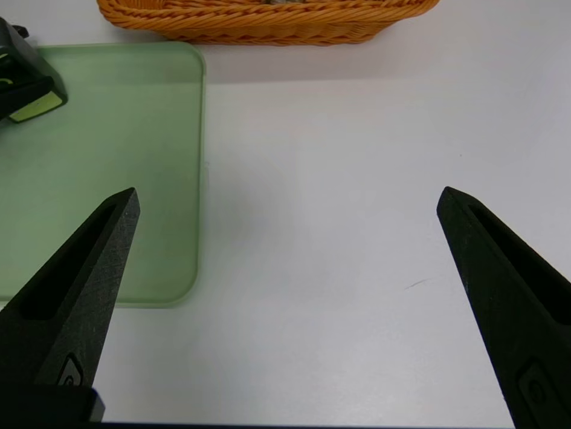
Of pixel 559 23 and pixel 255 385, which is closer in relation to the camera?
pixel 255 385

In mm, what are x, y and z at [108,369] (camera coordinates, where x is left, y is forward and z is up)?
(164, 347, -143)

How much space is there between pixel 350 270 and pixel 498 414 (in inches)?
6.83

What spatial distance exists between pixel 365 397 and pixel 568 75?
377 mm

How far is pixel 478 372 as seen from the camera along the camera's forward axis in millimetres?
356

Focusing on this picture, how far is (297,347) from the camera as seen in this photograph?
0.356m

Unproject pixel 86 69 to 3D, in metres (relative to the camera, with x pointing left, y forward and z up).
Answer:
(0.215, 0.406, 0.156)

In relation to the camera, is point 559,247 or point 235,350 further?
point 559,247

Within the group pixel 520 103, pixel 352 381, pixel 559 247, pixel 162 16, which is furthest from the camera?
pixel 520 103

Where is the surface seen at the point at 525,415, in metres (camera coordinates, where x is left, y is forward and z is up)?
(-0.045, 0.077, -0.038)

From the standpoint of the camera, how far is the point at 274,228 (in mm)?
378

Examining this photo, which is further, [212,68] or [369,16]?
[212,68]

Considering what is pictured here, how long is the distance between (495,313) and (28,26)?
524 millimetres

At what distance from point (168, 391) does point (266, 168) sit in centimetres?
22.8

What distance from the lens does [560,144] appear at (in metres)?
0.403

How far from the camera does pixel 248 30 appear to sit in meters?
0.383

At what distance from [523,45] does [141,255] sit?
1.457ft

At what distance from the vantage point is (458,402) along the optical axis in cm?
35.0

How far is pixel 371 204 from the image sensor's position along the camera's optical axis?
1.263ft

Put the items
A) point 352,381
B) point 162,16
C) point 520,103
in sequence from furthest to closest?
point 520,103
point 352,381
point 162,16

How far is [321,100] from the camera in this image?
0.407m

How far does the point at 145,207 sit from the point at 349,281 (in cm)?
20.9

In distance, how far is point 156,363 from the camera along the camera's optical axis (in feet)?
1.147
